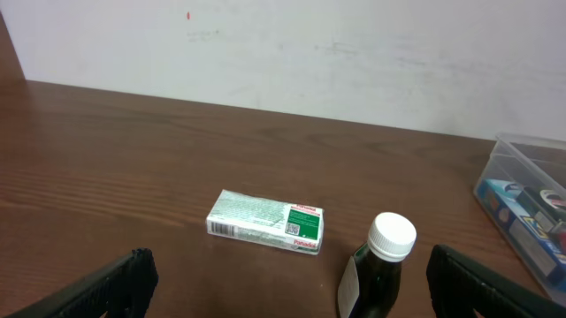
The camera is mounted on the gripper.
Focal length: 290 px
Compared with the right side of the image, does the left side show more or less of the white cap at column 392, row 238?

less

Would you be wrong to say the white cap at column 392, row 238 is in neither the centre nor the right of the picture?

yes

